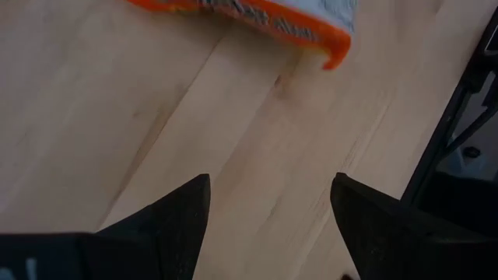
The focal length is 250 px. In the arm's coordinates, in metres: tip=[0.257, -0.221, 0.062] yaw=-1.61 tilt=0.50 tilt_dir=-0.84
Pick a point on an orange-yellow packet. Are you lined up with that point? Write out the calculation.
Orange-yellow packet: pixel (312, 22)
Spot straight below the gripper: (230, 170)
Offset right in the picture ≈ 0.032 m
Offset up in the picture ≈ 0.084 m
Picture right, in the arm's axes = (cos(yaw), sin(yaw)) = (cos(-1.61), sin(-1.61)) = (-0.039, -0.999)
Picture up, in the arm's axes = (-sin(yaw), cos(yaw)) = (0.999, -0.039)
Move = offset right × picture right + offset up × picture up = 0.032 × (-0.039, -0.999) + 0.084 × (0.999, -0.039) = (0.083, -0.035) m
New position = tip + move = (0.257, -0.221) + (0.083, -0.035) = (0.340, -0.256) m
Distance to move = √(0.083² + (-0.035)²) = 0.090 m
Lined up (within 0.02 m)? 0.090 ≥ 0.02, so no
